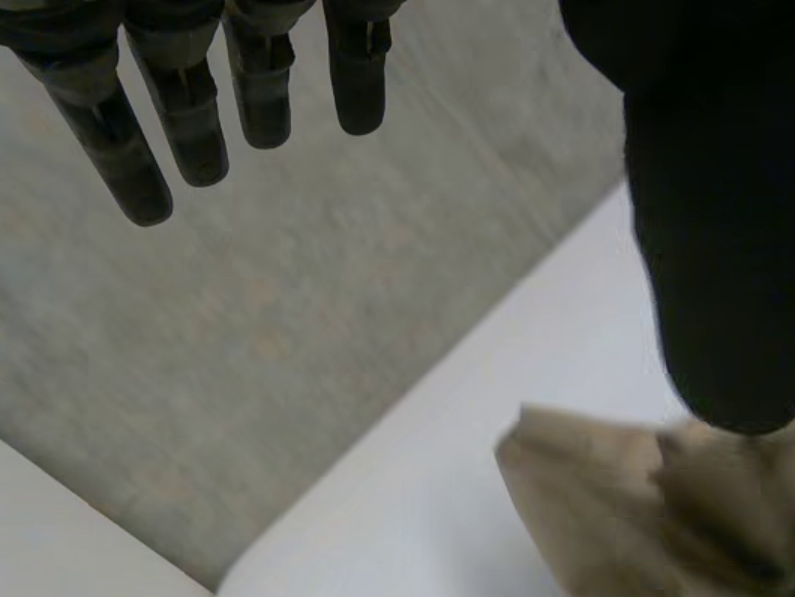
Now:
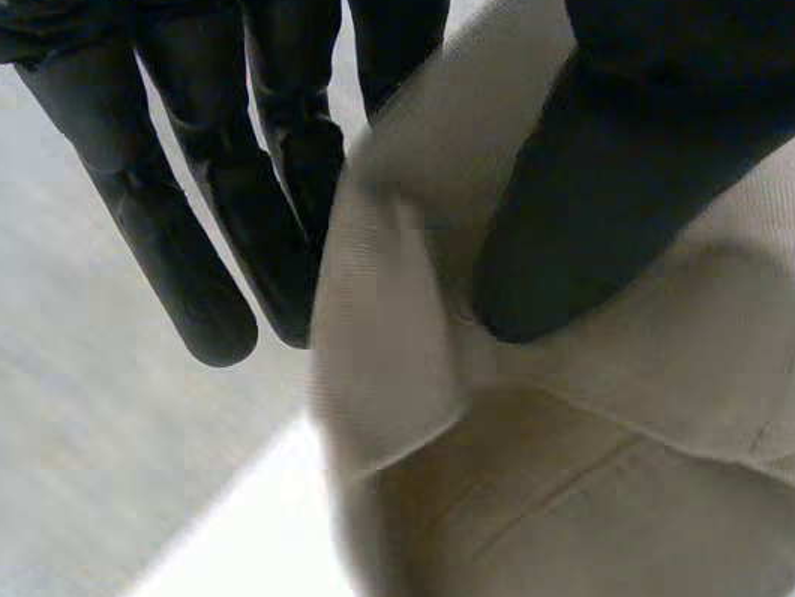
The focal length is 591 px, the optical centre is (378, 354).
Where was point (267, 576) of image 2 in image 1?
[455, 432]
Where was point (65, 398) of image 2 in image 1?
[258, 264]
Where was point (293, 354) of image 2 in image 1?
[464, 223]
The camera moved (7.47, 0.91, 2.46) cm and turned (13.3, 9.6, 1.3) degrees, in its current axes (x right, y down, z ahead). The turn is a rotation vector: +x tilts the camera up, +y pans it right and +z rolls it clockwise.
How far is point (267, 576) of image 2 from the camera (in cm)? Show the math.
Match in image 1: (455, 432)
Lens distortion: small
Corrected for the turn = (455, 432) rotated by (-13.3, -9.6, -1.3) degrees = (360, 577)
Shift in x = 360 - 267 = 93 px
Pixels from centre = 360 - 378 = -18 px
Depth = (focal length * move right - pixels from centre * move ahead) / shift = (591 * 7.47 - (-18) * 2.46) / 93 = (4414.77 - (-44.28)) / 93 = 4459.05 / 93 = 47.9 cm
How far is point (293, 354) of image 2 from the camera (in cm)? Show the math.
Match in image 1: (464, 223)
Lens distortion: small
Corrected for the turn = (464, 223) rotated by (-13.3, -9.6, -1.3) degrees = (362, 362)
Shift in x = 362 - 293 = 69 px
Pixels from centre = 362 - 378 = -16 px
Depth = (focal length * move right - pixels from centre * move ahead) / shift = (591 * 7.47 - (-16) * 2.46) / 69 = (4414.77 - (-39.36)) / 69 = 4454.13 / 69 = 64.6 cm
